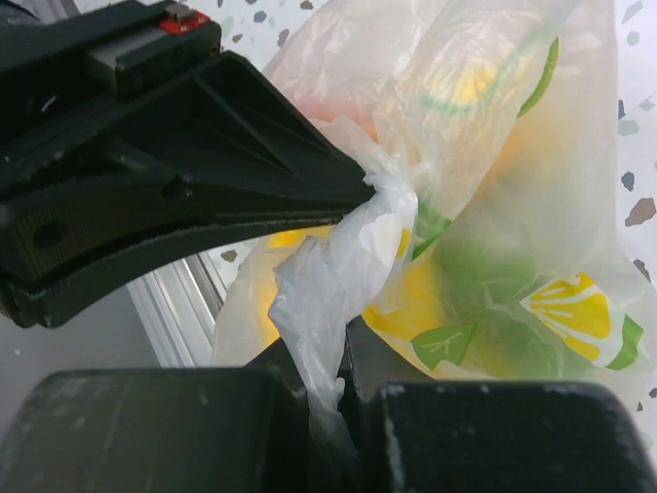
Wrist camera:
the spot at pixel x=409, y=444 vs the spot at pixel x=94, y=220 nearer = spot at pixel x=409, y=444
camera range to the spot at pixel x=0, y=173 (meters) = 0.088
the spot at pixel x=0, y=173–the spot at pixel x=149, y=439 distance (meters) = 0.089
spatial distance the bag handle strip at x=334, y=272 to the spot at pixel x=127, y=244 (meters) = 0.062
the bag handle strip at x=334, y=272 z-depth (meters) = 0.122
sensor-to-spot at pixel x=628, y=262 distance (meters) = 0.250
